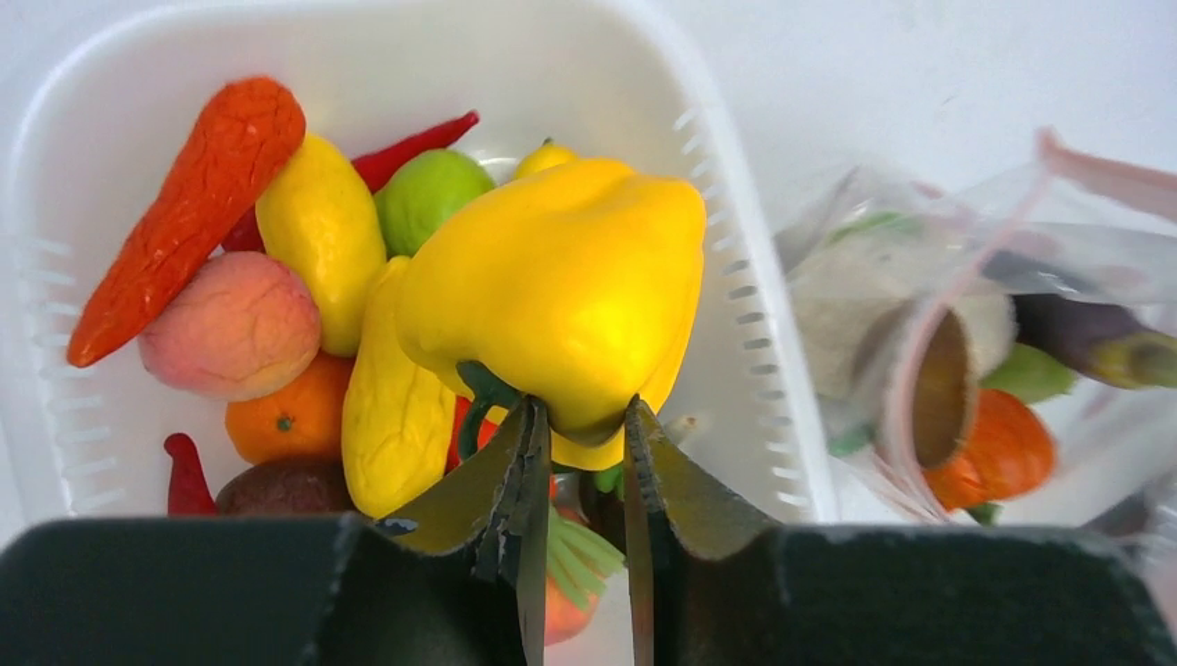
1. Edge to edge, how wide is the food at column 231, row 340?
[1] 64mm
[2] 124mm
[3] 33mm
[1] 64mm
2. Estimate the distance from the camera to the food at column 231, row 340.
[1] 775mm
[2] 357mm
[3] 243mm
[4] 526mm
[3] 243mm
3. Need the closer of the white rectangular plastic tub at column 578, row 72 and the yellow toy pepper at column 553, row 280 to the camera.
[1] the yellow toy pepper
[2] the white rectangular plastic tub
[1] the yellow toy pepper
